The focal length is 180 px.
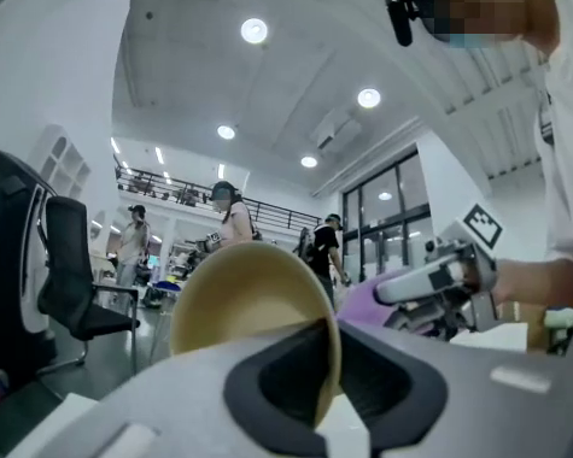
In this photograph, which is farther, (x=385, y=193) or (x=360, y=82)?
(x=385, y=193)

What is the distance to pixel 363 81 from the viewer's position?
359.2 cm

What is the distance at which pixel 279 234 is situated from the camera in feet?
20.863

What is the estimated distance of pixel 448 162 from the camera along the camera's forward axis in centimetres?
279.4

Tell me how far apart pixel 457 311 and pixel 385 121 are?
6006 mm

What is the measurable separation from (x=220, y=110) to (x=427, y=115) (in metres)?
5.926

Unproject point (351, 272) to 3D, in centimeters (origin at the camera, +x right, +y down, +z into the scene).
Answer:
(202.6, 140.8, 539.5)

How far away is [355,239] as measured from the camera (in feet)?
18.638

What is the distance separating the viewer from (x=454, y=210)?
8.451ft

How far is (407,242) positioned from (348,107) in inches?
161.85

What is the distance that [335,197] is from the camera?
6684 millimetres

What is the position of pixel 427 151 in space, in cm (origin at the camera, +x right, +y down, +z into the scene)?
(324.1, -189.5, 330.0)

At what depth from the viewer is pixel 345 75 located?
3617 mm

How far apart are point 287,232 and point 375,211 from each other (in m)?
3.055

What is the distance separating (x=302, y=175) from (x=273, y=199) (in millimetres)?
1616

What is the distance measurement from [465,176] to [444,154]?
0.763 metres

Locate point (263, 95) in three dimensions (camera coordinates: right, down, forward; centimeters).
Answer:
(-79.9, -384.4, 469.4)

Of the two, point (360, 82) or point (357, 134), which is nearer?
point (360, 82)

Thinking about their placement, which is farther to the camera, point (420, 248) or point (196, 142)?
point (196, 142)

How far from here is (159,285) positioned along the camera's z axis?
3.697 feet

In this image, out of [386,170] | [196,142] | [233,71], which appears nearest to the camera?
[233,71]

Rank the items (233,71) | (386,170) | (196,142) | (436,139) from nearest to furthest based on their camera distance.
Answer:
(436,139)
(233,71)
(386,170)
(196,142)

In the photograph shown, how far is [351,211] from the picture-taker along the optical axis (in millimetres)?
6162
